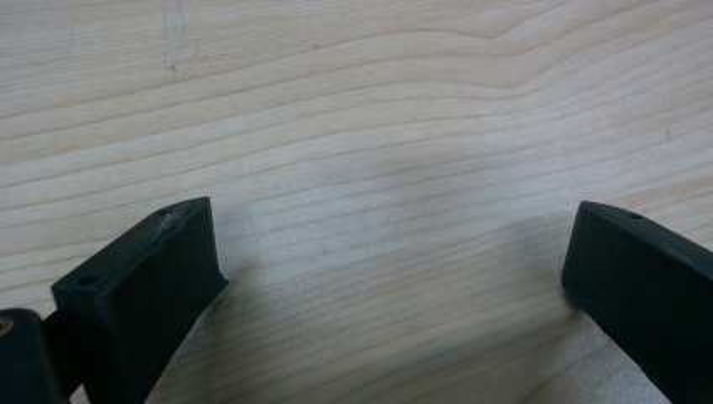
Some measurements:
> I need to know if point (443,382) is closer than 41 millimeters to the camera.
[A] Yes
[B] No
B
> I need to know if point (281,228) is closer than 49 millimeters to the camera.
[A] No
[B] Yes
A
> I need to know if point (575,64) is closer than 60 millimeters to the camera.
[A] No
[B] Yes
A
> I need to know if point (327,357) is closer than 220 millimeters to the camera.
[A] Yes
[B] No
A
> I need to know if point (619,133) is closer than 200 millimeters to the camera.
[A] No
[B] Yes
B
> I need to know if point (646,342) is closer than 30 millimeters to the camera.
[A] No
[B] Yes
A
